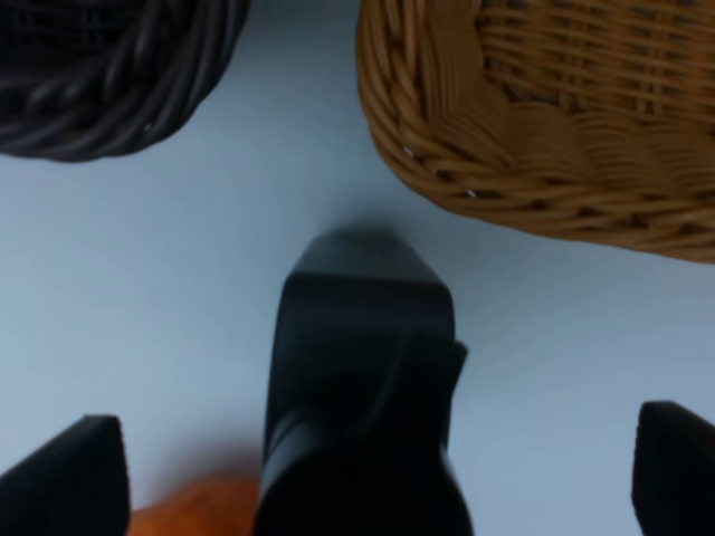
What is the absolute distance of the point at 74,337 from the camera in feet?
0.776

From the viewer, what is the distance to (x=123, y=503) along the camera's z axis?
0.117 m

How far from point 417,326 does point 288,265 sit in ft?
0.337

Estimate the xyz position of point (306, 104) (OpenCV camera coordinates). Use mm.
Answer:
(-17, -58, 230)

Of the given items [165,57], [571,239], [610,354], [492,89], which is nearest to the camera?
[165,57]

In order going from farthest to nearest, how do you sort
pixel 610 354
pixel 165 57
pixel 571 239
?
pixel 610 354, pixel 571 239, pixel 165 57

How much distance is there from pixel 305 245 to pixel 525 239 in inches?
3.05

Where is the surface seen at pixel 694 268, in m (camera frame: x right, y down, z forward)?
(0.119, -0.002, 0.240)

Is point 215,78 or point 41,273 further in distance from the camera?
point 41,273

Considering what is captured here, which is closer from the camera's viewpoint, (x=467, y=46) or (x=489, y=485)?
(x=467, y=46)

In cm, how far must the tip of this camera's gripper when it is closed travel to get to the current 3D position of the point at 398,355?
2.3

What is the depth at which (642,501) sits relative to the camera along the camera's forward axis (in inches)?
4.58

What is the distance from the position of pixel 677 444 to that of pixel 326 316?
6.8 centimetres

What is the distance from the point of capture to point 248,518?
21.6cm

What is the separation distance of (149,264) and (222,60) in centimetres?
12.0

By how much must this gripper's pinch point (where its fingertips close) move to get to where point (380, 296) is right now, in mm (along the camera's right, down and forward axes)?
(0, -26, 23)

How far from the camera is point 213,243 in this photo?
0.235 metres

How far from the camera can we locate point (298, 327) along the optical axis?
0.460ft

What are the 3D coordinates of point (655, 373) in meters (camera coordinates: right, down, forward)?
(0.107, 0.036, 0.244)

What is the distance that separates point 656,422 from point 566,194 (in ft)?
0.234

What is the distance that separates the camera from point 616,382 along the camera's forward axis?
0.800 feet

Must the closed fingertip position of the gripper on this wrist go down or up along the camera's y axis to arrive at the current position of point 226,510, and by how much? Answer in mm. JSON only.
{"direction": "down", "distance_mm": 46}

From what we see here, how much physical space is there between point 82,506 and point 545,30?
0.618 feet

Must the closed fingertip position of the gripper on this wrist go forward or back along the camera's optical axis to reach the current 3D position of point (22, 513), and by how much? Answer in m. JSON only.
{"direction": "back", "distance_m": 0.033}

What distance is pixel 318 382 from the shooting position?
0.140 metres

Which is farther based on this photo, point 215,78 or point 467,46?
point 467,46

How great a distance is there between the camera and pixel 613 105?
0.708 feet
